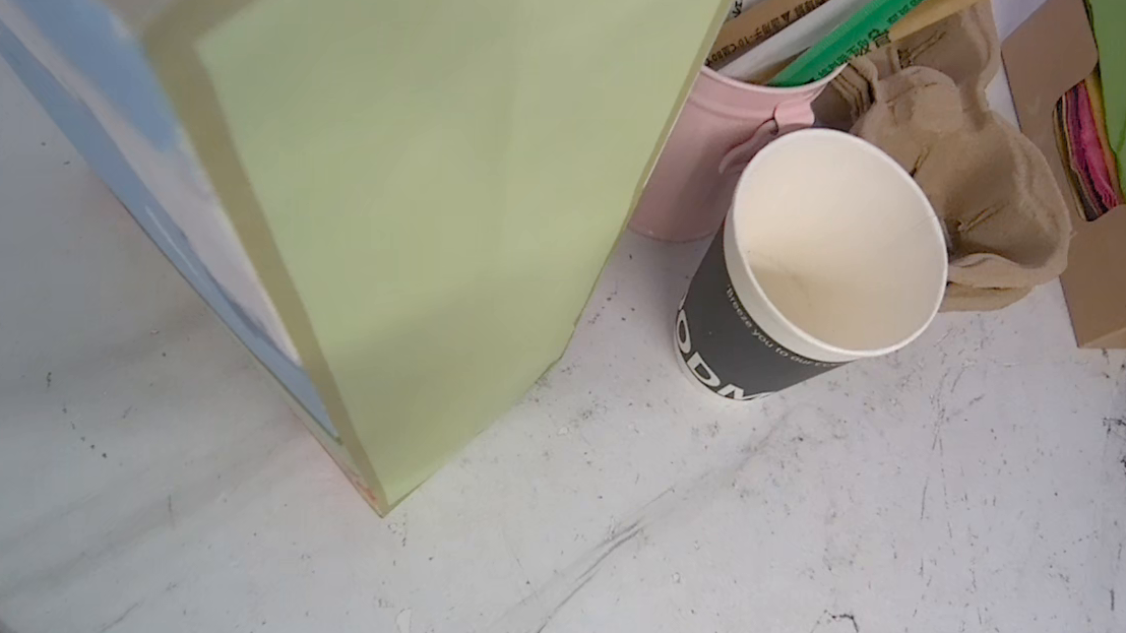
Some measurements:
Assess: is the cup narrow enough for a finger spread of 4 cm? Reply YES or NO. NO
right or left: to end up in the horizontal centre of the frame, which way does the cup move? Left
